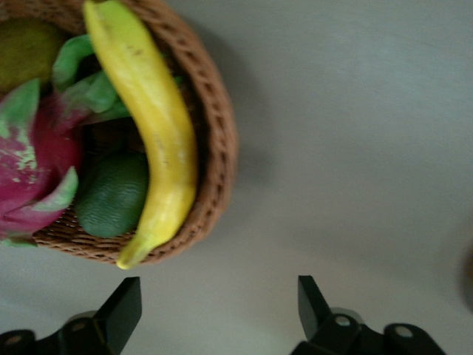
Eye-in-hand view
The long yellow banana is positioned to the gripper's left.
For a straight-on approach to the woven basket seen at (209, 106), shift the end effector 0.9 centimeters left and 10.5 centimeters up.
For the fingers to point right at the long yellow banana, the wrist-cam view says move up.
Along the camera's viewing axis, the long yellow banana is 18.7 centimeters out.
